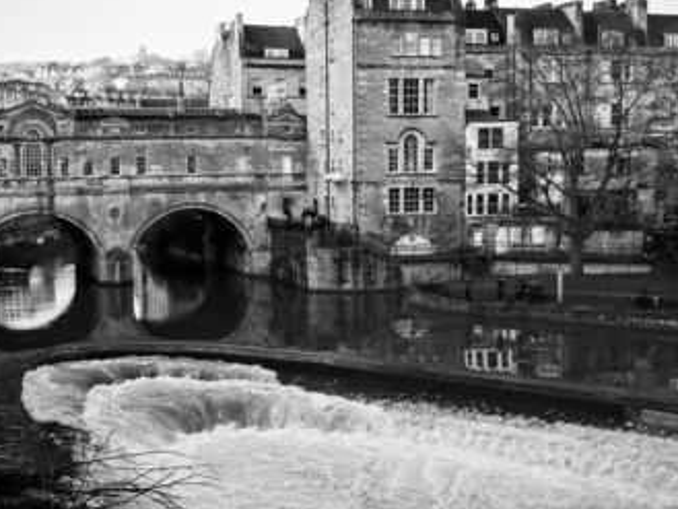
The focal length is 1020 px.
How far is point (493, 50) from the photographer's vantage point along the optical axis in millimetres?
53033

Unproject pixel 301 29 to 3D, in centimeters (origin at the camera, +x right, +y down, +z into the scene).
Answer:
(-232, -1403, 6375)

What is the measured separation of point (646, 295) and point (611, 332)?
218 cm

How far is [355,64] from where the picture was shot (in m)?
46.8

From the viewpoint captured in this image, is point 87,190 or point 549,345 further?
point 87,190

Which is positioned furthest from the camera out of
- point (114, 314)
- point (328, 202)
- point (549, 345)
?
point (328, 202)

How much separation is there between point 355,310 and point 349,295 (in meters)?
3.41

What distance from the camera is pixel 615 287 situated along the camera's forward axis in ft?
130

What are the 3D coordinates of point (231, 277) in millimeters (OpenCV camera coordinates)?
(-5593, 1183, 53046)

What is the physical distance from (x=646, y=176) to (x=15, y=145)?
1160 inches

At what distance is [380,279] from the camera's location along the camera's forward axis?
4486cm

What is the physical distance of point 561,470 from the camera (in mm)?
19924

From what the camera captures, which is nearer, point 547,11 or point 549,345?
point 549,345

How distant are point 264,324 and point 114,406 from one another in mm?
14789

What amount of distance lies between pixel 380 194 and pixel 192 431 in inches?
1036

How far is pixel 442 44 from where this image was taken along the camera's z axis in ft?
157

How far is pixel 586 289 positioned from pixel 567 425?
1796 centimetres

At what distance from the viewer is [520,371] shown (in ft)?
91.4

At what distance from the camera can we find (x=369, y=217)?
156 feet

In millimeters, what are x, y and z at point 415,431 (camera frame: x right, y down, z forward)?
(1663, 3870, 22220)

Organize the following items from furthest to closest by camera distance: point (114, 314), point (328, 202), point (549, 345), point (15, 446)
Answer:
point (328, 202) → point (114, 314) → point (549, 345) → point (15, 446)

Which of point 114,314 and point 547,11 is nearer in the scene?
point 114,314

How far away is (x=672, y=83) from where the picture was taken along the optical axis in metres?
42.1
